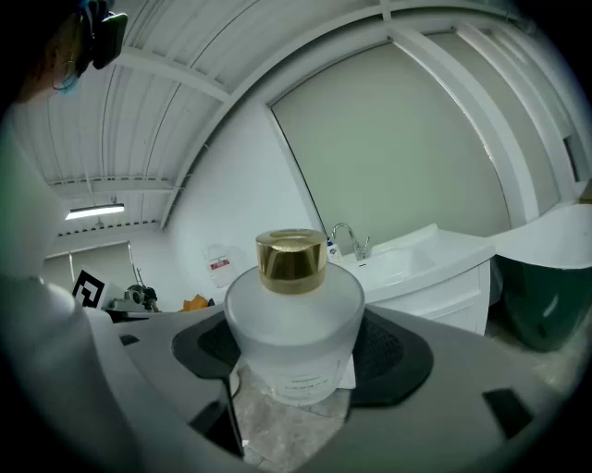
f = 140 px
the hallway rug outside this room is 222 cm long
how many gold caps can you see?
just one
The spot at 296,121 is how far from the camera?
Close to 1172 mm.
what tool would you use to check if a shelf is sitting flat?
a spirit level
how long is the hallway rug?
the hallway rug is 222 cm long.
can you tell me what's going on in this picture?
a gripper is at a frosted bottle with a shiny gold cap, in a white room with a sink behind it and a dark green container off to the right.
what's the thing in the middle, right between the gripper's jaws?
a frosted bottle
How much more remote from the camera is the spot at 348,184 than the point at 420,252?
by 455 mm
